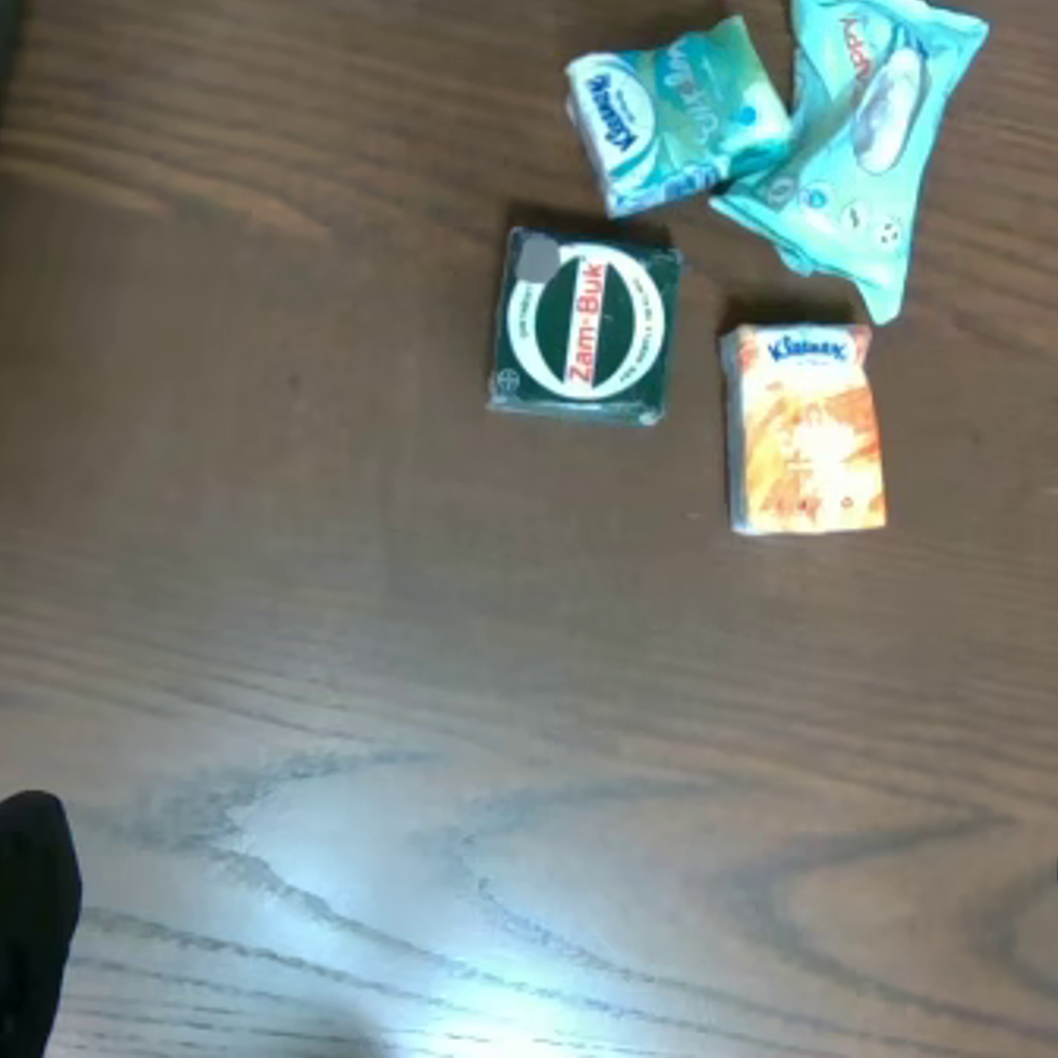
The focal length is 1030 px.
Input: How wide is the green box from the gripper's point of view in millimeters?
Output: 60
Input: Determine the physical width of the orange pack. Report lengths in millimeters.
Output: 51
Input: I want to know how far the green box is from the camera. Report lengths in millimeters.
Output: 362
